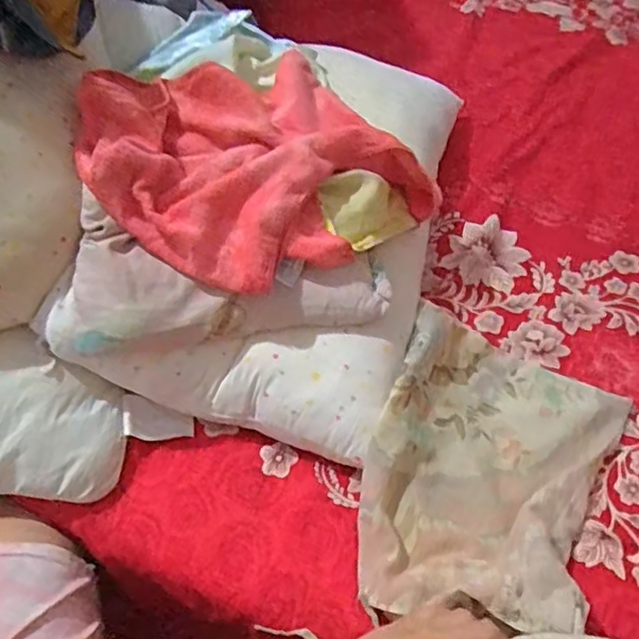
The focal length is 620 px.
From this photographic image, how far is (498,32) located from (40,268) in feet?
3.166

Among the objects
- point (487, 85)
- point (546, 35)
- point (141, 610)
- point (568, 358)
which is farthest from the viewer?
point (546, 35)

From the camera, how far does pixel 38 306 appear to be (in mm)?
617

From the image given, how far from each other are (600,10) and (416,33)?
40.7cm

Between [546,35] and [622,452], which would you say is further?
[546,35]

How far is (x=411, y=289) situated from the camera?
0.737 meters

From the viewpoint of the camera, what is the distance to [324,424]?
63.4cm

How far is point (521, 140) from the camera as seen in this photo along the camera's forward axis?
38.78 inches

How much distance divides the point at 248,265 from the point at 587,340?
1.464ft

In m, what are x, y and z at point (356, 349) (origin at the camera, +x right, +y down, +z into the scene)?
(0.039, 0.032, 0.655)

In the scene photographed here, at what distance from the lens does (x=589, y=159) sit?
0.960 m

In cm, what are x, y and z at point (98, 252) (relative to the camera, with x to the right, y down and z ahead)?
(-21.4, -6.5, 60.3)

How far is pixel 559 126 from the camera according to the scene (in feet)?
3.325

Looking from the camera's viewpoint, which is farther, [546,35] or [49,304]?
[546,35]

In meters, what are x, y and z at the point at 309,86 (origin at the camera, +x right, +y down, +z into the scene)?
(-0.012, -0.276, 0.736)

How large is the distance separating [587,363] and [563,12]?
0.839m

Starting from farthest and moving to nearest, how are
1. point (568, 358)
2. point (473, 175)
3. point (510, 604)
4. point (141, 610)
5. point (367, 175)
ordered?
point (473, 175), point (568, 358), point (367, 175), point (141, 610), point (510, 604)

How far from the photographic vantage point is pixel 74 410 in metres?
0.626

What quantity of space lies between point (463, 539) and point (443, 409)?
0.145m

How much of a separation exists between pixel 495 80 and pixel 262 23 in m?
0.414

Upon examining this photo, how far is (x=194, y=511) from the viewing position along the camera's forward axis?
2.066ft

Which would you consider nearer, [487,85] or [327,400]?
[327,400]

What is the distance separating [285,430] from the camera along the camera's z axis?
0.645 meters
